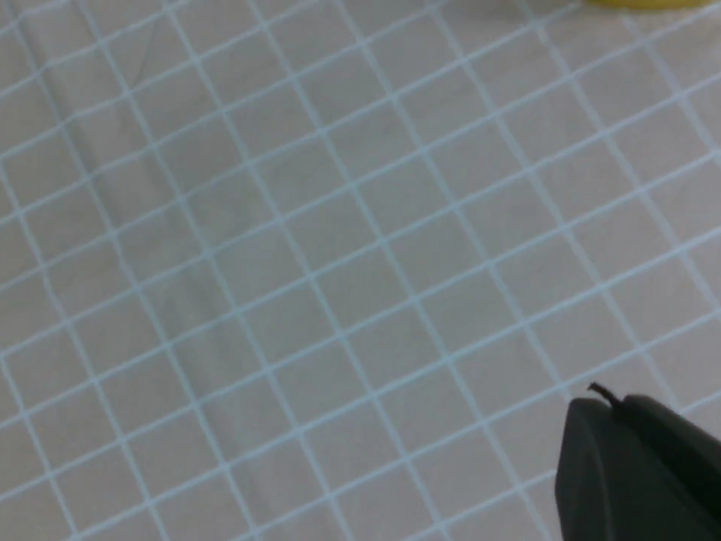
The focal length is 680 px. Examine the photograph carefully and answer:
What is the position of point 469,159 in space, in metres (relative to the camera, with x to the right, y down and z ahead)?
(0.063, -0.065, 0.399)

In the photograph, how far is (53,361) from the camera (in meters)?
0.404

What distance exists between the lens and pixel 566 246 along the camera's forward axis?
0.385m

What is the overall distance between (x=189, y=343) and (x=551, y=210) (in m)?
0.223

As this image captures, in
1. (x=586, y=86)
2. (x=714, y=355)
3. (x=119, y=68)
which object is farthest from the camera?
(x=119, y=68)

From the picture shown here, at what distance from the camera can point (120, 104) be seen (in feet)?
1.393

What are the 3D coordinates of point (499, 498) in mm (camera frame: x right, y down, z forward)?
(75, 123, 368)

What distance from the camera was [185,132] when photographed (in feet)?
1.369

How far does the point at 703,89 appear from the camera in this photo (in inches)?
15.46

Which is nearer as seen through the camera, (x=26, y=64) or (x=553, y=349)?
(x=553, y=349)

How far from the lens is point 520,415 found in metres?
0.373

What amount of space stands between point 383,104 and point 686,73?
6.84 inches

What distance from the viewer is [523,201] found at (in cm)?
39.2

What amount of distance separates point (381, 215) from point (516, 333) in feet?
0.335

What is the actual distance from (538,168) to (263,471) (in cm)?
23.4

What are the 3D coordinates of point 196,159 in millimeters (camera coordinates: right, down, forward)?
(-100, -68, 414)

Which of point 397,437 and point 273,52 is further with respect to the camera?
point 273,52

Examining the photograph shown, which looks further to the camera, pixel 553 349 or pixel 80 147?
pixel 80 147

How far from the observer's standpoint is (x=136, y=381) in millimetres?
397

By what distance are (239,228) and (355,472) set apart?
15.7 centimetres

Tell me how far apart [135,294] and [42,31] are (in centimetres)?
18.4

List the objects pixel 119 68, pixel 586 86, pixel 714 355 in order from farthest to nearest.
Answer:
pixel 119 68, pixel 586 86, pixel 714 355

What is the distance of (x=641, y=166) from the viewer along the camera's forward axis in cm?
38.9
